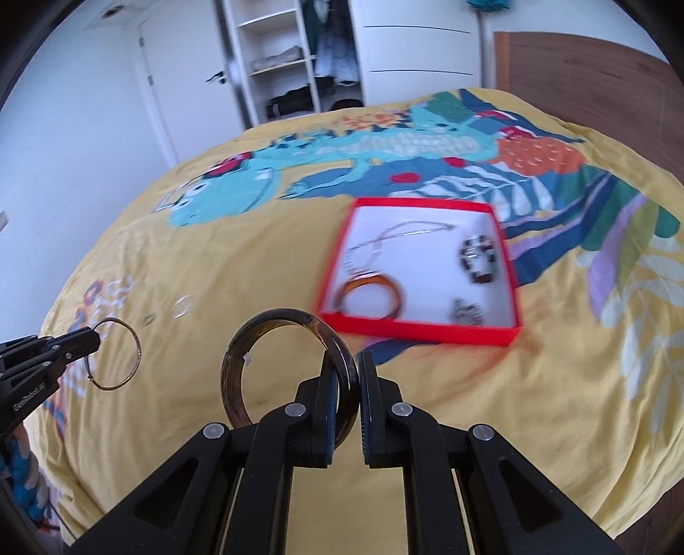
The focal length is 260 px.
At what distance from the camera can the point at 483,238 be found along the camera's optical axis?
323 mm

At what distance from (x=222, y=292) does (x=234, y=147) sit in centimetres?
88.1

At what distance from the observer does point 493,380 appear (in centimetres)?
21.1

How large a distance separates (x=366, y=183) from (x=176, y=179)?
0.85 meters

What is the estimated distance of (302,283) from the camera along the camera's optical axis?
0.33 meters

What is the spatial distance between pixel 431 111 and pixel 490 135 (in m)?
0.38

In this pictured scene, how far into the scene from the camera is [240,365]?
0.13 meters

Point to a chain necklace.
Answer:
(388,233)

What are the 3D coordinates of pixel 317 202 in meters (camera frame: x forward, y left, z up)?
(0.454, 0.054, 0.160)

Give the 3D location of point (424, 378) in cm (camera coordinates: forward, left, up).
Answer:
(22.7, -7.1, -8.1)

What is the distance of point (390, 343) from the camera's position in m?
0.26

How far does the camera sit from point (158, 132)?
1624 mm

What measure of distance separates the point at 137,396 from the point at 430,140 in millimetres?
839

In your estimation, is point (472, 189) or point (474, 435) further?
point (472, 189)

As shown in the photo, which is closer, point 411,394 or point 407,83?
point 411,394

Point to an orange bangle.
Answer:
(396, 295)

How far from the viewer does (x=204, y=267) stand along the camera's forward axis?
0.39 m

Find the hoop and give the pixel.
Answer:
[139, 350]

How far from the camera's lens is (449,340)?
0.791 feet

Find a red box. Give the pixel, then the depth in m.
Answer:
(419, 331), 0.242 m

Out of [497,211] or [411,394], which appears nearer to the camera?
[411,394]

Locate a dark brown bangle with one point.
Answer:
(252, 337)
